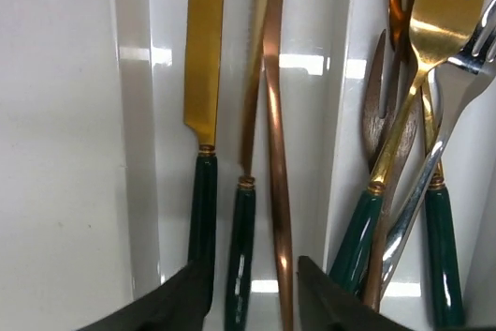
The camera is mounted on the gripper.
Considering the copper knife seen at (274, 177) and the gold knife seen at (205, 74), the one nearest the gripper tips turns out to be the copper knife.
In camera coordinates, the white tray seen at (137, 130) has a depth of 17.0 centimetres.
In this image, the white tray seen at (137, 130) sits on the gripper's left.
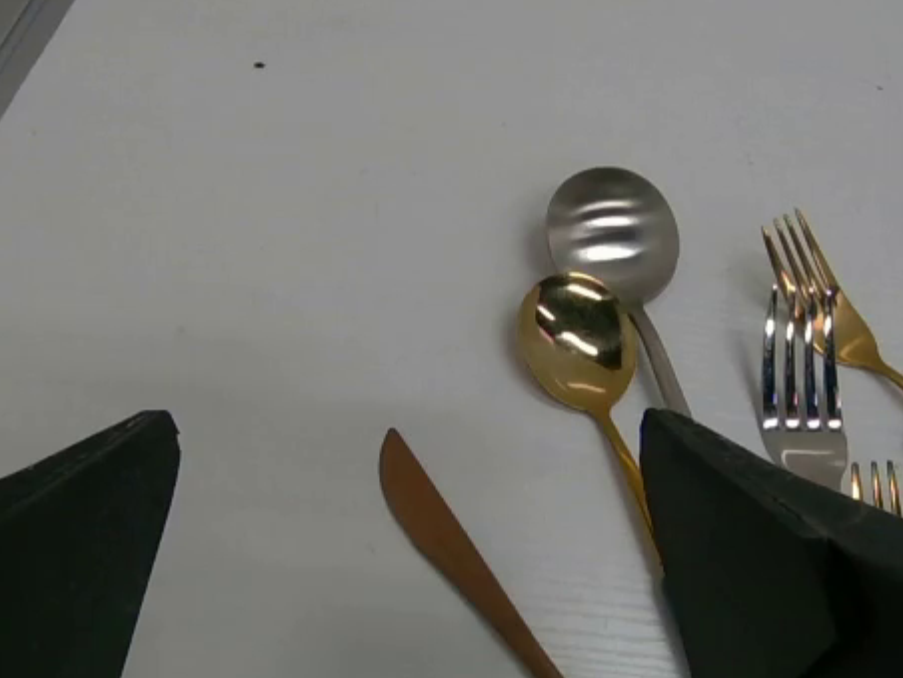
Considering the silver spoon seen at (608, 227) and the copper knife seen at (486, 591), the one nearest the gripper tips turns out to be the copper knife.
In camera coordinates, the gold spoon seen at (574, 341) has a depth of 24.1 centimetres.
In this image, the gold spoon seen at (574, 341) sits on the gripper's right.
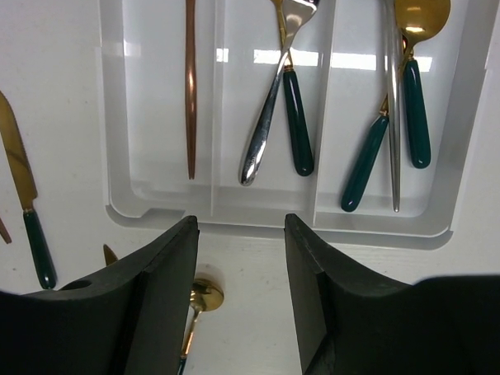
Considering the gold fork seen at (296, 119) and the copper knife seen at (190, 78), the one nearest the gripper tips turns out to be the gold fork.
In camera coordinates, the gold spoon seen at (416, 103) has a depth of 24.5 centimetres.
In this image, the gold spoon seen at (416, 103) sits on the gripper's right.
